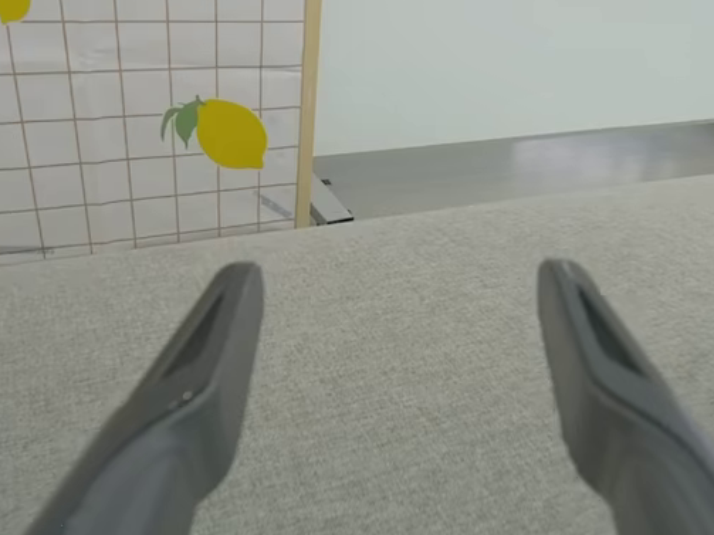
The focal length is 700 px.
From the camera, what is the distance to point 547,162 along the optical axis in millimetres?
1250

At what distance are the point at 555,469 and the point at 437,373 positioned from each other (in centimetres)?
5.0

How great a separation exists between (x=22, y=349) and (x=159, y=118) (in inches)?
21.77

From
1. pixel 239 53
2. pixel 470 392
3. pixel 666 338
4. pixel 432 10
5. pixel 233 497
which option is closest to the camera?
pixel 233 497

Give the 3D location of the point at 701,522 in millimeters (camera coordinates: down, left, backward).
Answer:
(24, -32, -64)

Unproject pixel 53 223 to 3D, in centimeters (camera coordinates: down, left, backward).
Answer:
(-5.0, 33.1, -75.7)

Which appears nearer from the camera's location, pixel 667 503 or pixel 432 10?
pixel 667 503

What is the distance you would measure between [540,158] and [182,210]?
712 millimetres

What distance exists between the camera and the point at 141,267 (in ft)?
0.931

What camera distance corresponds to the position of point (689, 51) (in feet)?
3.901

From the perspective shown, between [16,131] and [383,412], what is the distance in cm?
61.9

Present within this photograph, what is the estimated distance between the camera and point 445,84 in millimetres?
1028

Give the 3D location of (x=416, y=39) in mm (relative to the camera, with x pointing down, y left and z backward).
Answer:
(-328, -86, -964)

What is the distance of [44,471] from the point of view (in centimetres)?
18.4

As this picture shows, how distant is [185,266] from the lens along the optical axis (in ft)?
0.939

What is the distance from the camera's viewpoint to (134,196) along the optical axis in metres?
0.776

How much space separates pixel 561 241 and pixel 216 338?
10.54 inches

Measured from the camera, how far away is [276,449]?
19.8cm

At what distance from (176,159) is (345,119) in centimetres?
30.5

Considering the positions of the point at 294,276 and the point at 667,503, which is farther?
the point at 294,276

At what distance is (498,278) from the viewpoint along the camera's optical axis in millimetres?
292

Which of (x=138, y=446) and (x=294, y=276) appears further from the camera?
(x=294, y=276)

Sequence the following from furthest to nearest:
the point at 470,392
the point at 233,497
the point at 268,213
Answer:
the point at 268,213
the point at 470,392
the point at 233,497
